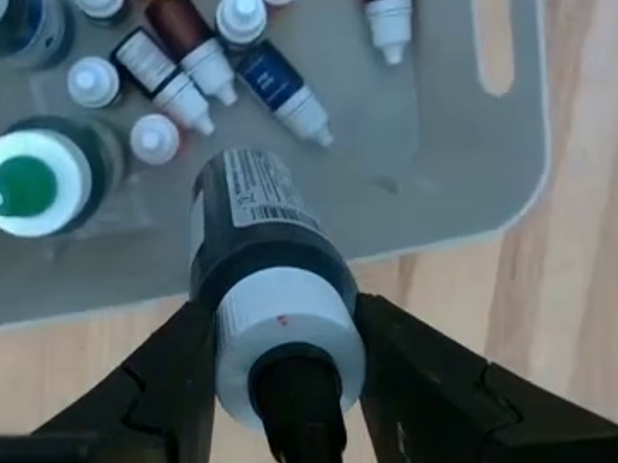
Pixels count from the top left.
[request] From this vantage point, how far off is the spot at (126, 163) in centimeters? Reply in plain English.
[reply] Maybe 22.2 centimeters.
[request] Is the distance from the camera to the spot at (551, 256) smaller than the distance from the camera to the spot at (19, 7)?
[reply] No
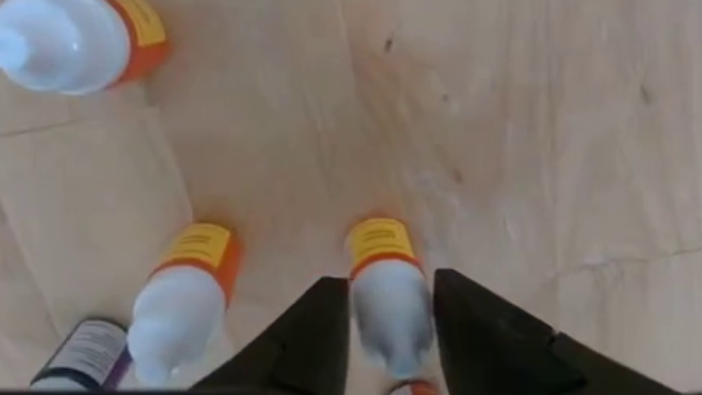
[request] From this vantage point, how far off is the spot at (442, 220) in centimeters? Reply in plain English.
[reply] Maybe 13.0 centimeters.
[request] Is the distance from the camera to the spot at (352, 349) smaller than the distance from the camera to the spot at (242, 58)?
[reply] No
